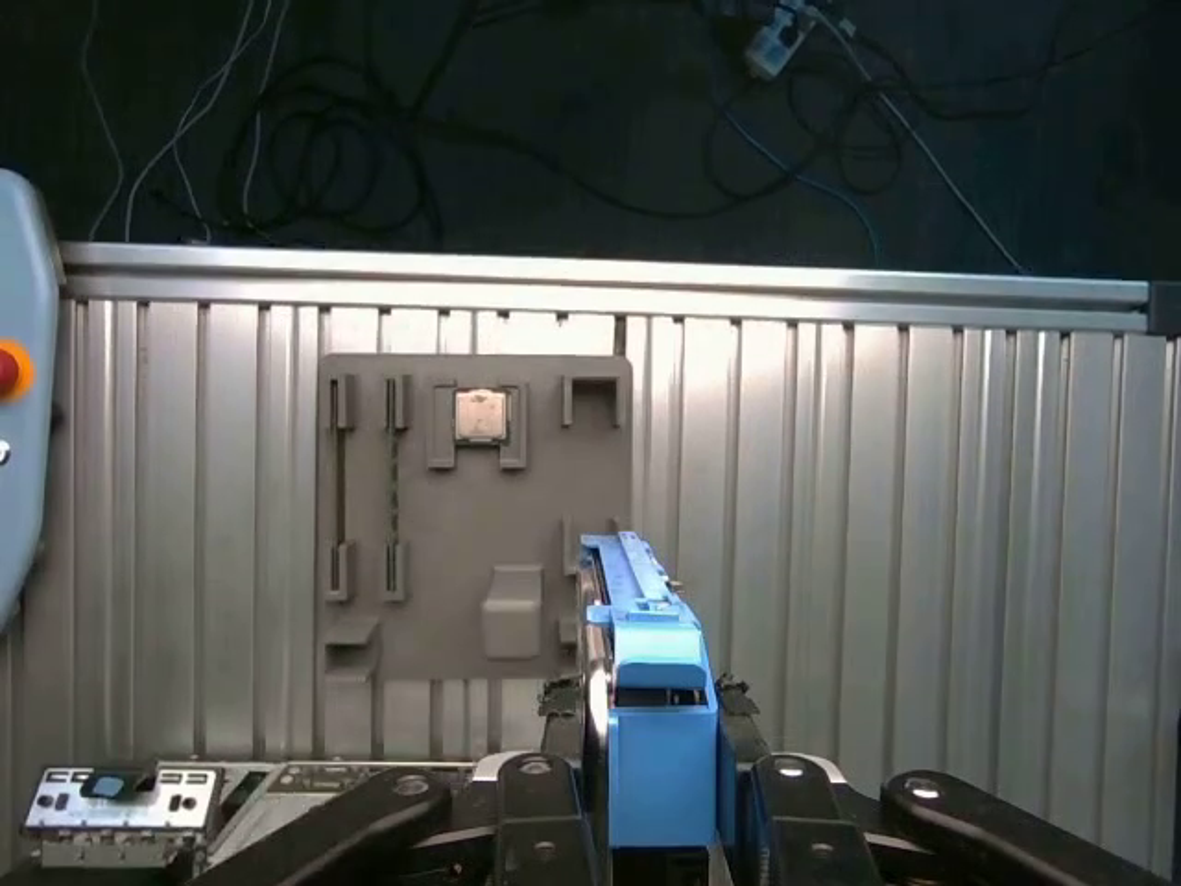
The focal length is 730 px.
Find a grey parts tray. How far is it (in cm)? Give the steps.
Position in the image: (469, 517)
Opposite edges: (474, 357), (474, 676)
Span in the image = 676 - 357 = 319 px
Actual span: about 21.5 cm
Depth = focal length * actual span / span in the image = 730 * 21.5 / 319 = 49.2 cm
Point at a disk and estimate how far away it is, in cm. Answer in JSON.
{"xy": [650, 672], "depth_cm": 13.5}
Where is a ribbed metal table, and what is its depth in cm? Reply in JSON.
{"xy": [921, 556], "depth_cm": 51.5}
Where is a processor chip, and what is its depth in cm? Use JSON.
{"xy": [480, 416], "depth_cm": 47.6}
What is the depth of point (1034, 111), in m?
1.367
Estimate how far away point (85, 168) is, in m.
1.287
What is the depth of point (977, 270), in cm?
137.1
